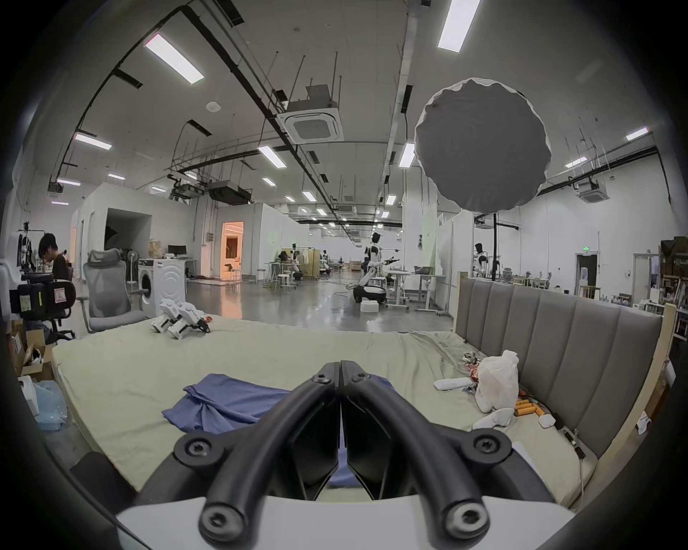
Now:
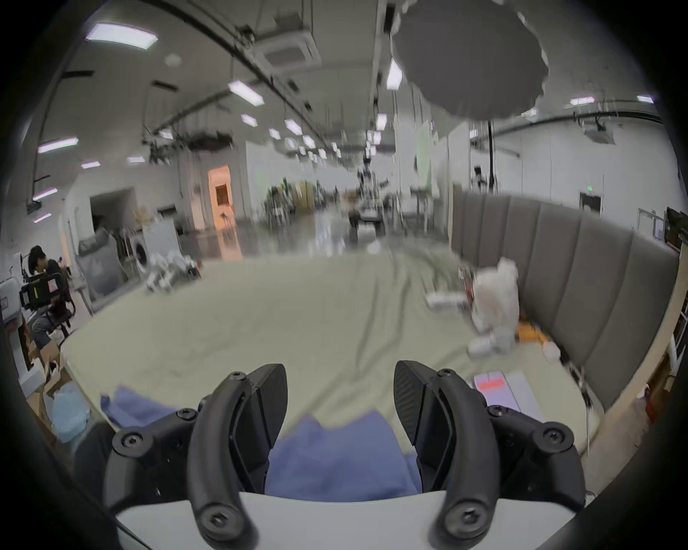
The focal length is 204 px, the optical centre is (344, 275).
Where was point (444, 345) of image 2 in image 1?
[452, 424]
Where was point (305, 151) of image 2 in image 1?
[316, 219]
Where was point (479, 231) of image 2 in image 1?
[483, 318]
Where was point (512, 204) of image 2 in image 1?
[515, 294]
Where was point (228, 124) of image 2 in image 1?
[249, 182]
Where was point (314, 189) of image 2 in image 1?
[320, 258]
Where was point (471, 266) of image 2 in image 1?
[474, 352]
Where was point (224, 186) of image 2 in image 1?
[235, 239]
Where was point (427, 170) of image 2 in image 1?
[432, 250]
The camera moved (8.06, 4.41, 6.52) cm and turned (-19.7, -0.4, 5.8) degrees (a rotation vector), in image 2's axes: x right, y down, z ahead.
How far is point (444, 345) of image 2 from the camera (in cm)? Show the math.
In image 1: (452, 424)
Lens distortion: too large to triangulate
Depth by eye ≈ 43.8 cm
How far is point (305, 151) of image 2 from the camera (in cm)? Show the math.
In image 1: (316, 219)
Lens distortion: too large to triangulate
Depth by eye ≈ 685.5 cm
